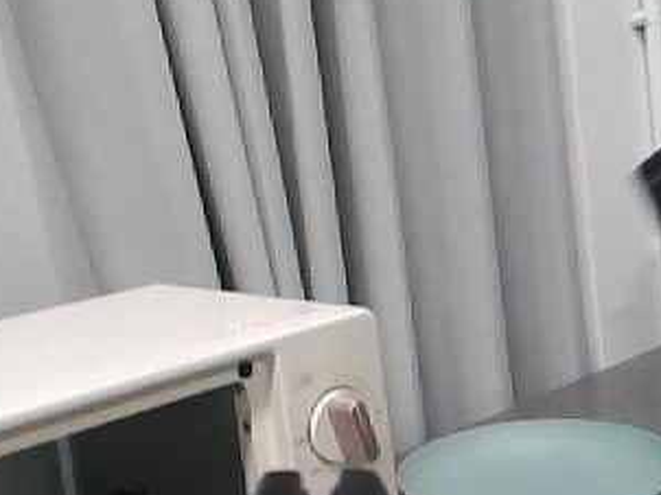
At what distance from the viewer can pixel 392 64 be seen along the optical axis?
0.929 meters

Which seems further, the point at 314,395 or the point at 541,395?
the point at 541,395

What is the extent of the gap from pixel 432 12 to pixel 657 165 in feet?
2.209

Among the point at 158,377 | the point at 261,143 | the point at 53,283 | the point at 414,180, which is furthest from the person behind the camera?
the point at 414,180

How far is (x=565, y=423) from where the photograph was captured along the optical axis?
85.5 centimetres

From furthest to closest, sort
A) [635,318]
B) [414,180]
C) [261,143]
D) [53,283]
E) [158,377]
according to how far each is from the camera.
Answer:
[635,318] > [414,180] > [261,143] > [53,283] > [158,377]

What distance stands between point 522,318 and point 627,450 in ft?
0.751

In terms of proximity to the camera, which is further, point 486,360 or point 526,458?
point 486,360

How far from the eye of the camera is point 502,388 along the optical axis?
985 mm

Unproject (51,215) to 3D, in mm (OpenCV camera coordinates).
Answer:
(-186, -21, 717)

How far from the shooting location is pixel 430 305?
3.129ft

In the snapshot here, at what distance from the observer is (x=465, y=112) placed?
94.9cm

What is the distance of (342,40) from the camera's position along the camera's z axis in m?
0.879

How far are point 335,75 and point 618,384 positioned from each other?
38.7 cm

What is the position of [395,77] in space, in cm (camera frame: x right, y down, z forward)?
(5.6, -14.7, 93.1)

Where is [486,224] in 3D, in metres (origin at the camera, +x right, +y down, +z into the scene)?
(0.141, -0.021, 0.973)

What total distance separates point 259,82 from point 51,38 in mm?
167

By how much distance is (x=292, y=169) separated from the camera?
0.862 meters

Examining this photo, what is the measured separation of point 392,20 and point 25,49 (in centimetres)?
33.2

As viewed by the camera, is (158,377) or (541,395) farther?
(541,395)

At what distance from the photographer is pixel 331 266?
86.9 cm

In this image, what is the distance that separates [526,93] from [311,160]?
0.257 meters

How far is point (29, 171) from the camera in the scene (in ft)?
2.306
